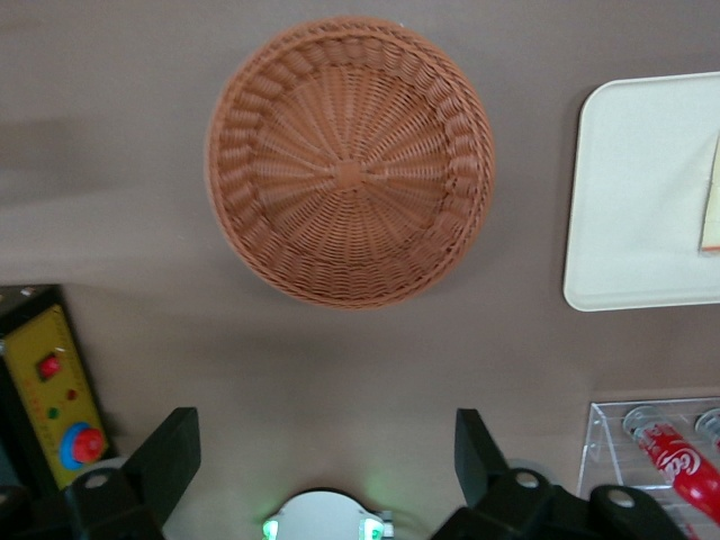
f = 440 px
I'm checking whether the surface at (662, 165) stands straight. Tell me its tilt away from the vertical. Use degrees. approximately 90°
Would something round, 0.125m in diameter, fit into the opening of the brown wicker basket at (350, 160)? yes
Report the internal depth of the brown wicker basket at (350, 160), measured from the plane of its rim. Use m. approximately 0.050m
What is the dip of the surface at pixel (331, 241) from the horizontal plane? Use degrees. approximately 3°
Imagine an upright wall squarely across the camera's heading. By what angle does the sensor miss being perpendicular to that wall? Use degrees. approximately 21°
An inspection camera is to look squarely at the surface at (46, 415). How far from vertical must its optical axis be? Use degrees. approximately 90°
